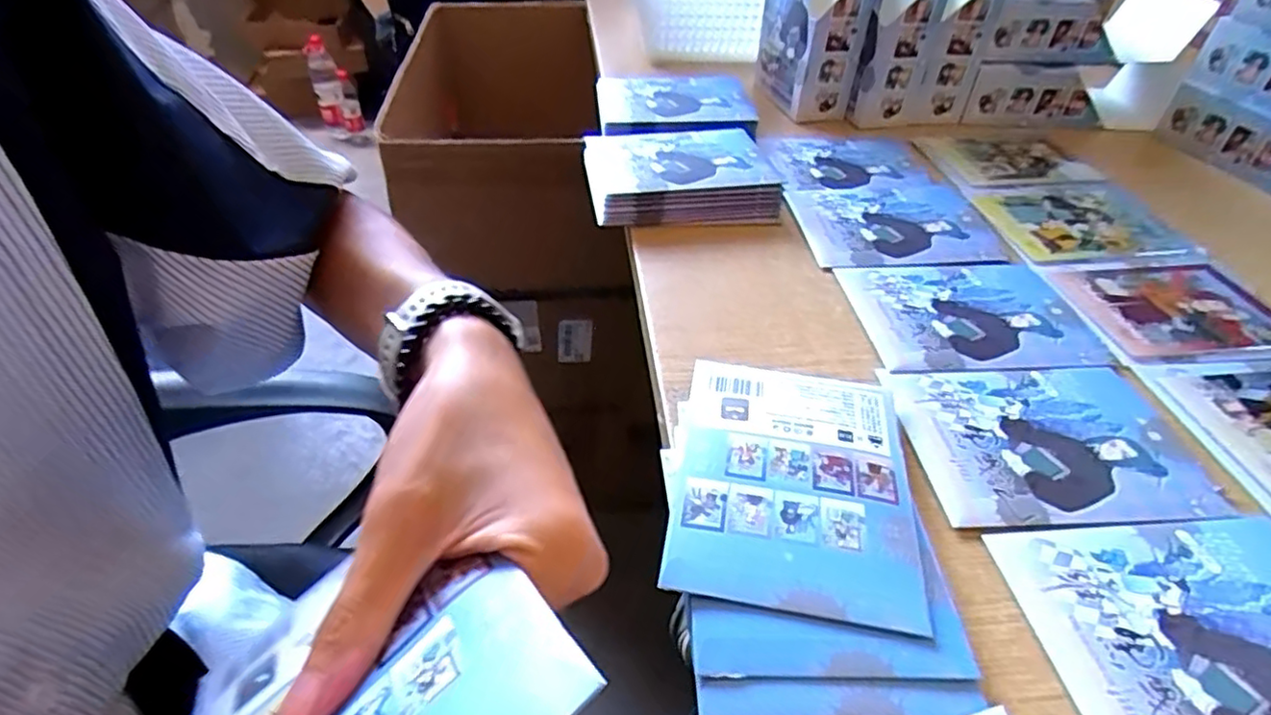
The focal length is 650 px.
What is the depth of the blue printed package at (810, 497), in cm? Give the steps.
Endpoints: (667, 478), (916, 513)
Physical span ≈ 12.2 cm
Span in the image = √((916 − 667)² + (513 − 478)²) = 251 px
Depth = focal length × physical span ÷ span in the image = 650 × 12.2 ÷ 251 = 31.6 cm
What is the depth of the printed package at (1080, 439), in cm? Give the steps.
Endpoints: (879, 371), (1237, 512)
Physical span ≈ 20.4 cm
Span in the image = √((1237 − 879)² + (512 − 371)²) = 385 px
Depth = focal length × physical span ÷ span in the image = 650 × 20.4 ÷ 385 = 34.4 cm
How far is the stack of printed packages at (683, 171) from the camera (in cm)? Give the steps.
Endpoints: (586, 179), (779, 176)
Physical span ≈ 15.7 cm
Span in the image = √((779 − 586)² + (179 − 176)²) = 193 px
Depth = focal length × physical span ÷ span in the image = 650 × 15.7 ÷ 193 = 52.9 cm
